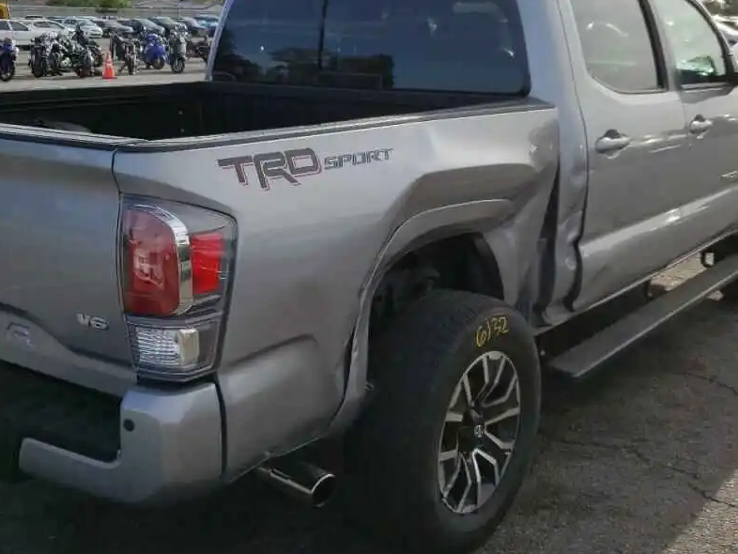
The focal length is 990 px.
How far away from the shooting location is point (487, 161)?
3298 millimetres

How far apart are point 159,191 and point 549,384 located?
311cm

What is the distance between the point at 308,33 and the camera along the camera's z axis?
4.47 m

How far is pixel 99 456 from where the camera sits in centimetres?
247

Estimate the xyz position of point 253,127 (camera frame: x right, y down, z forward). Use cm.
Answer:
(-54, -70, 457)

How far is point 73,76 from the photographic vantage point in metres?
29.1

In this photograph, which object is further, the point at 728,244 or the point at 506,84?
the point at 728,244

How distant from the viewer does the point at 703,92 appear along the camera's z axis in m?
4.95

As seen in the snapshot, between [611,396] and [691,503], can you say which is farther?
[611,396]

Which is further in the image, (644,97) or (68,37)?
(68,37)

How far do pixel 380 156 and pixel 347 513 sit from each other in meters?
1.16

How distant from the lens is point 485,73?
3.95 meters

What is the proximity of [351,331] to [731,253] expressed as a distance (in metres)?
4.08

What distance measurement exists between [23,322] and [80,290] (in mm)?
299

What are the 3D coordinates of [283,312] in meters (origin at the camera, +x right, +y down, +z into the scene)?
(-0.23, 0.09, 2.57)

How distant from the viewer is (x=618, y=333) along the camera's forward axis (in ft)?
14.6

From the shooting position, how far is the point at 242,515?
12.0 feet

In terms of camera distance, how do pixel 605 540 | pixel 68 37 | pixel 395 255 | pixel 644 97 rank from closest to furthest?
pixel 395 255 < pixel 605 540 < pixel 644 97 < pixel 68 37

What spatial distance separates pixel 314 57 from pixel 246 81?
455 mm

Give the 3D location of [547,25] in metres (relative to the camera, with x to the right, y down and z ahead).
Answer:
(0.68, -0.96, 3.81)

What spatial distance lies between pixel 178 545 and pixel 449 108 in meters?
1.89

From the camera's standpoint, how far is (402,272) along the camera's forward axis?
3453 millimetres

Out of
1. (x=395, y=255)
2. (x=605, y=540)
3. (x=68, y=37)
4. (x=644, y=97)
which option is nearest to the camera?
(x=395, y=255)
